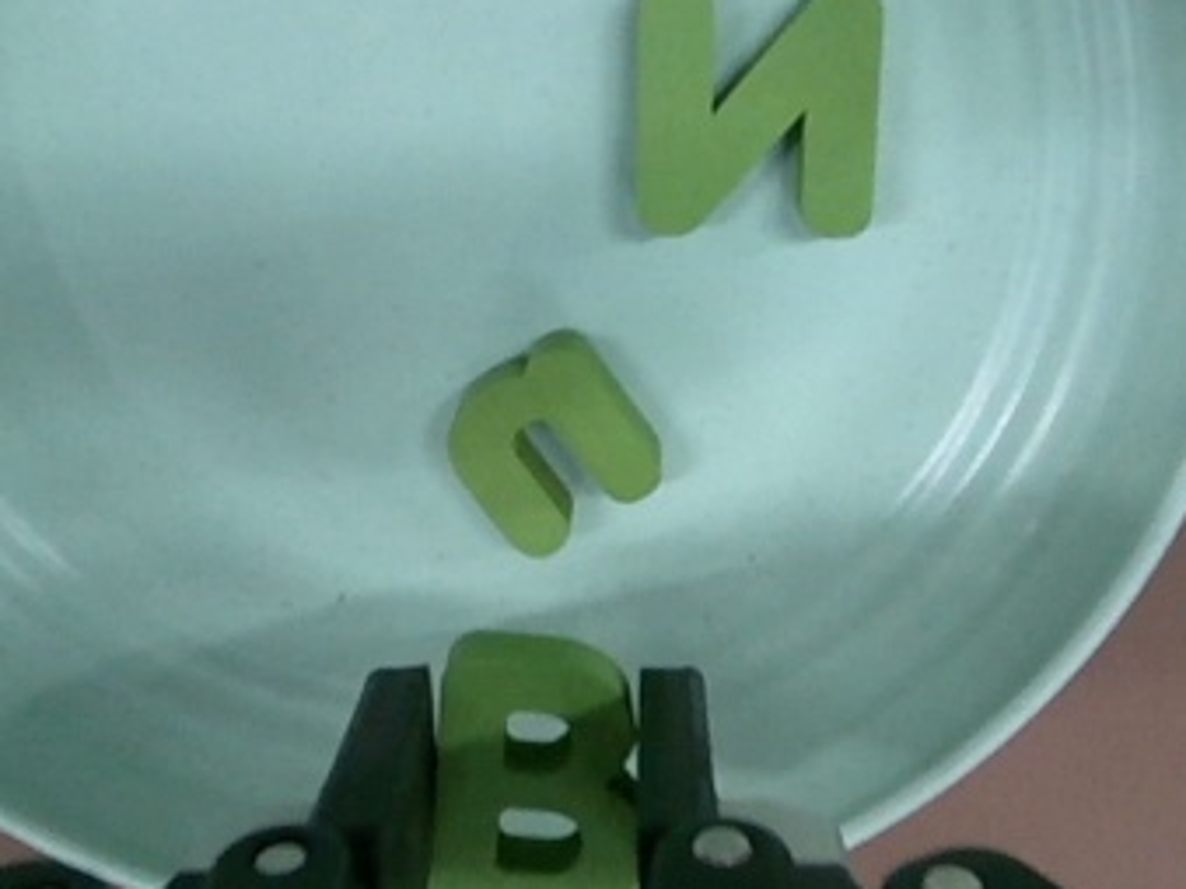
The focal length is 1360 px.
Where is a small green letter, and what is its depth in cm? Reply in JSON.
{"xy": [813, 82], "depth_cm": 16.4}
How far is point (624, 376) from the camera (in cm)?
18.2
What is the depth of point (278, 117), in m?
0.176
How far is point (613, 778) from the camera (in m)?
0.143
